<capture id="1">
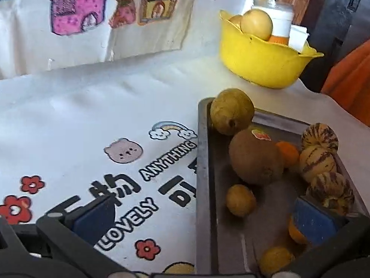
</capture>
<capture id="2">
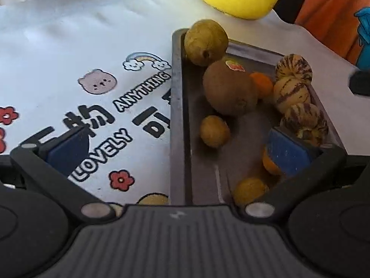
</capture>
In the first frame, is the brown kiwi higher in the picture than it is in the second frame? No
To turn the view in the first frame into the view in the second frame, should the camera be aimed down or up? Down
